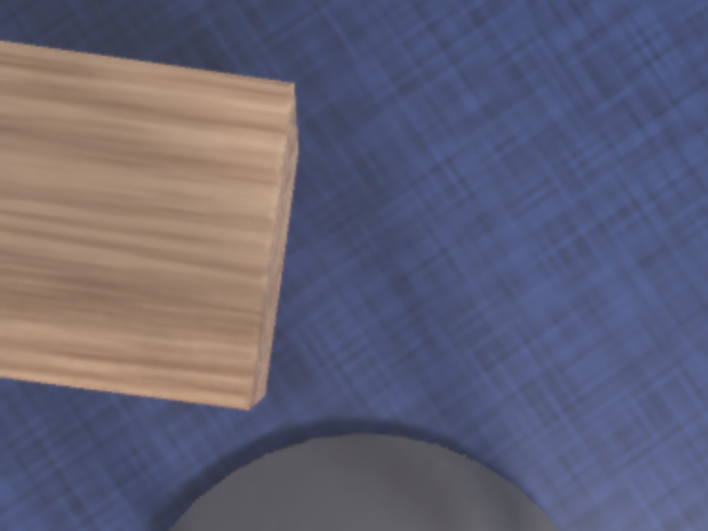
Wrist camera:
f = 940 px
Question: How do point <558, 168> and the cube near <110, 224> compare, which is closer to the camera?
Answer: The cube near <110, 224>.

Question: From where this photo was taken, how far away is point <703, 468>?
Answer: ~7.1 in.

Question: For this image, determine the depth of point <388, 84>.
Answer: ~7.3 in.

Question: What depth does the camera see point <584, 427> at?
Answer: ~7.1 in.

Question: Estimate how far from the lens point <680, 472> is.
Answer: ~7.1 in.

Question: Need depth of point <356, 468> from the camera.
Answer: ~6.8 in.

